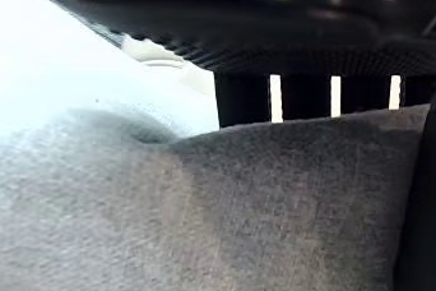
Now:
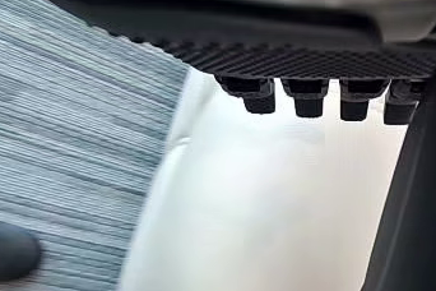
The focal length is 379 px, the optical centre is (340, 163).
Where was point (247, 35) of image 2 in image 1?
on the gripper
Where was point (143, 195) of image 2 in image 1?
hidden
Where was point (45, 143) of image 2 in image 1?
out of view
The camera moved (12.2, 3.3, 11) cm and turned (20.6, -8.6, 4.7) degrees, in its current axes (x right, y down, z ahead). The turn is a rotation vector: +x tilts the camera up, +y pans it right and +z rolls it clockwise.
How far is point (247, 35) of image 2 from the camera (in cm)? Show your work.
Same point in image 1: it moves with the camera, so can't triangulate
Estimated depth ≈ 5.4 cm
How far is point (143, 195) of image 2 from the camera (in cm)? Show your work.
Same point in image 1: hidden, so can't triangulate
Estimated depth ≈ 58.8 cm
